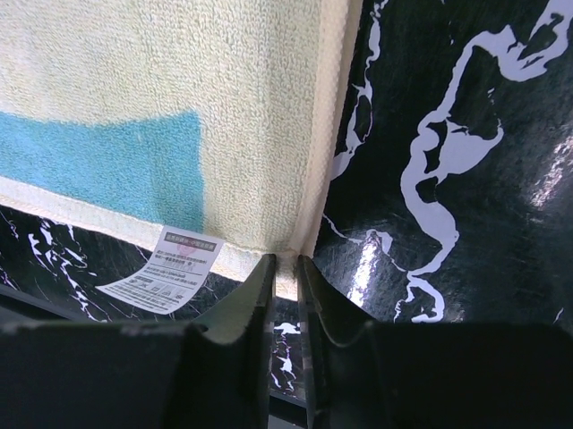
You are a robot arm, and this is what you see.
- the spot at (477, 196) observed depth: 11 centimetres.
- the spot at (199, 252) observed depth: 16 centimetres.
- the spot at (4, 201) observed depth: 20 centimetres.
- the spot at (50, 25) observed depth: 12 centimetres.
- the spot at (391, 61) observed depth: 10 centimetres.
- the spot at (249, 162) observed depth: 13 centimetres.
